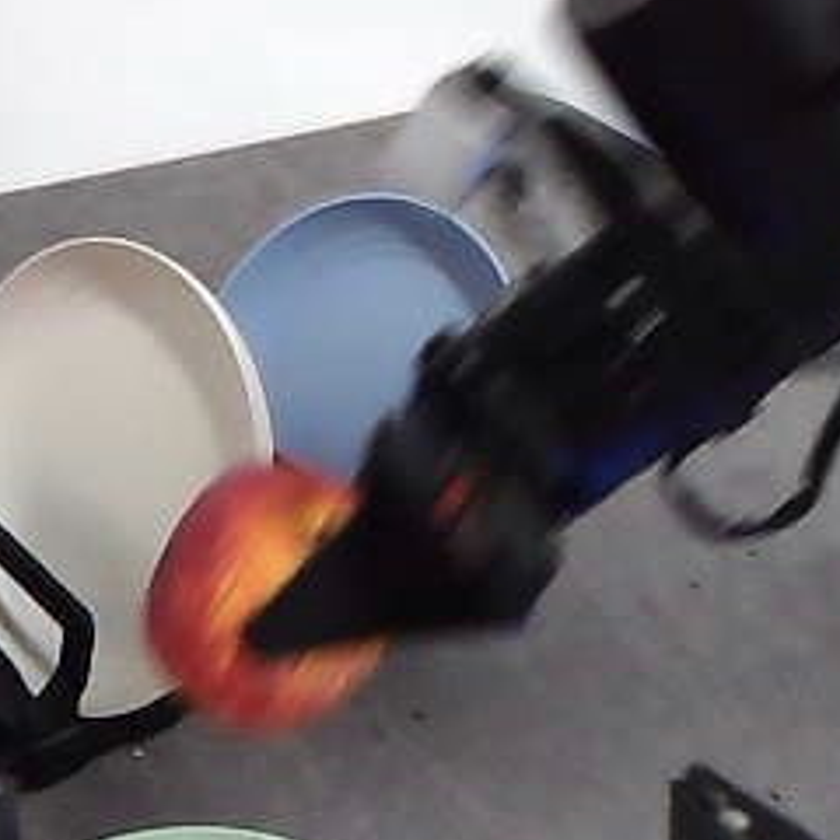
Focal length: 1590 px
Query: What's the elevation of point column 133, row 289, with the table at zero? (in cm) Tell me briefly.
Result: Its height is 16.6 centimetres.
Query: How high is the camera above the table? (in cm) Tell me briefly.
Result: It's 50.2 centimetres up.
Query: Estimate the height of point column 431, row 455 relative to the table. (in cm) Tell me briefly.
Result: Its height is 26.4 centimetres.
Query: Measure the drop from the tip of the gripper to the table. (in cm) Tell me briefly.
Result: The drop is 40.2 centimetres.
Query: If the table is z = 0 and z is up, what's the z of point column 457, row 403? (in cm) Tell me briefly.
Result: Its height is 27.3 centimetres.
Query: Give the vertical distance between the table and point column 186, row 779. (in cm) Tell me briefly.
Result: It's 0.0 centimetres up.
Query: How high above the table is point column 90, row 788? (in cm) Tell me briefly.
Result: It's 0.0 centimetres up.
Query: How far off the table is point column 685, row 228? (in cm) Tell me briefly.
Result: It's 33.2 centimetres up.
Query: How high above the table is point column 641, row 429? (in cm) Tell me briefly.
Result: Its height is 27.9 centimetres.
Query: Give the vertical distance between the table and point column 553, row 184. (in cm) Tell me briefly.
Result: Its height is 32.2 centimetres.
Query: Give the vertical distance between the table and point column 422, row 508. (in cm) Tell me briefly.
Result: Its height is 25.5 centimetres.
